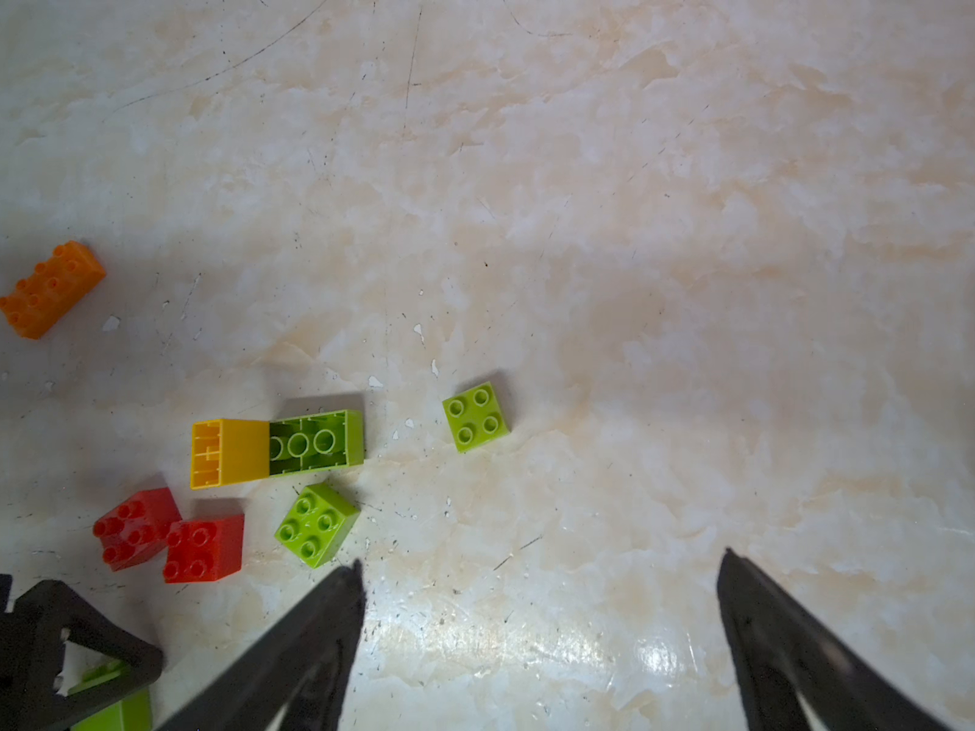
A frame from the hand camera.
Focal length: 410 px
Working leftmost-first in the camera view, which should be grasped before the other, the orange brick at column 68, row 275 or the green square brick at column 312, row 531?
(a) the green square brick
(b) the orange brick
(b) the orange brick
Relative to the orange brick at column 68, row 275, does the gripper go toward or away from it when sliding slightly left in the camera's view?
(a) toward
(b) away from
(a) toward
